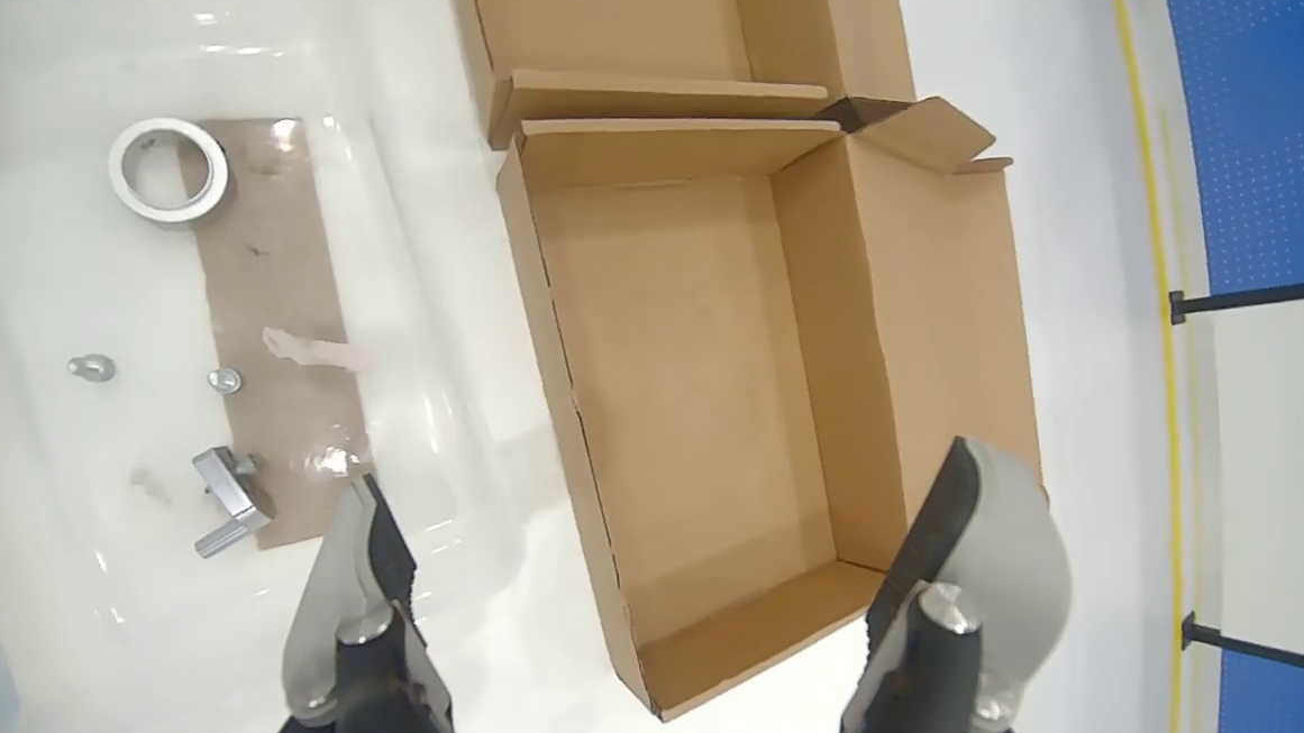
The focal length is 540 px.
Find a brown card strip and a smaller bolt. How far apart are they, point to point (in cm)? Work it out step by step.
Brown card strip: pixel (263, 245), depth ~ 26.2 cm
Smaller bolt: pixel (222, 381), depth ~ 24.9 cm
Offset across the image ~ 7.1 cm
Depth offset = 26.2 - 24.9 = 1.3 cm
Straight-line distance = sqrt(offset across the image**2 + depth offset**2) = sqrt(7.1**2 + 1.3**2) = 7.2 cm
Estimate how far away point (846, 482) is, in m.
0.402
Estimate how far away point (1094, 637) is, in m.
1.994
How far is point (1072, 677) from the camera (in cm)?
192.4
